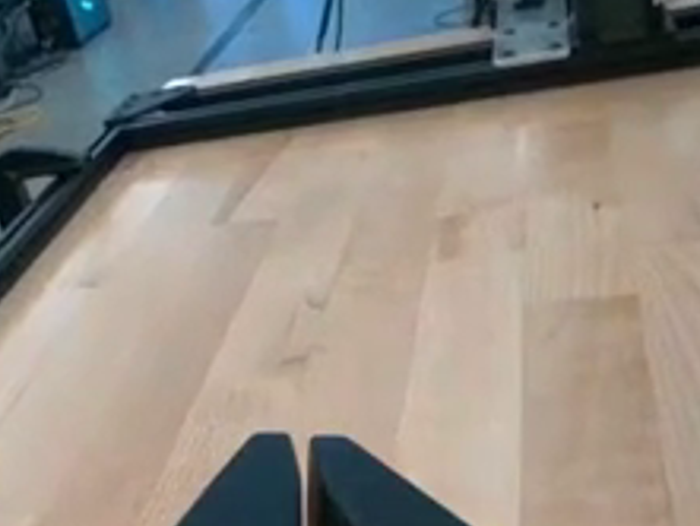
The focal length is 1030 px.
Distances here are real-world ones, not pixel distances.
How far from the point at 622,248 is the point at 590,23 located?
0.27m

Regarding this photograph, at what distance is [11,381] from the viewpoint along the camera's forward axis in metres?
0.49

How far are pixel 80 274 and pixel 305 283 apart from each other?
15.0cm

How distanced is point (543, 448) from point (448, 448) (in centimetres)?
3.4

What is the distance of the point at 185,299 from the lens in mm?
542

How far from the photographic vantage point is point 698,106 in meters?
0.63

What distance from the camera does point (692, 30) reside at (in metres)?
0.70

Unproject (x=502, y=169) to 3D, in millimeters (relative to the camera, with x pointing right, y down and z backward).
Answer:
(84, -53, -610)

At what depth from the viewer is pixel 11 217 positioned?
72.4 cm

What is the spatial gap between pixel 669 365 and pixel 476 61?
1.294 feet

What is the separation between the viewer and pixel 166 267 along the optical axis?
57.9 centimetres

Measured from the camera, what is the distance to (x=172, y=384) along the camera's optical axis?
0.47 metres

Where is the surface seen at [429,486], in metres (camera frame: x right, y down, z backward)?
(0.027, 0.080, -0.371)

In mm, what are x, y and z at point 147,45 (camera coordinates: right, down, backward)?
(-804, -850, -3995)

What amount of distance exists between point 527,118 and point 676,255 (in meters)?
0.21

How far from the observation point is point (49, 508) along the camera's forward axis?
1.302ft

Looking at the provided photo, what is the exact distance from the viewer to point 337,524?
0.289 feet
